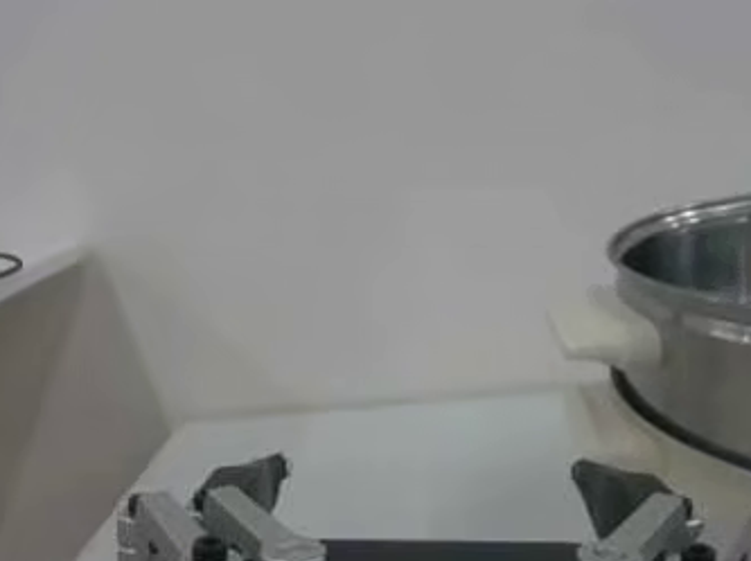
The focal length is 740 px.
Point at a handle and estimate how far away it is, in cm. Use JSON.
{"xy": [605, 334], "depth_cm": 37.3}
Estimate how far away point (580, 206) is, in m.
0.720
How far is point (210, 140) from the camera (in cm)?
73.9
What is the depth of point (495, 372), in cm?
76.8
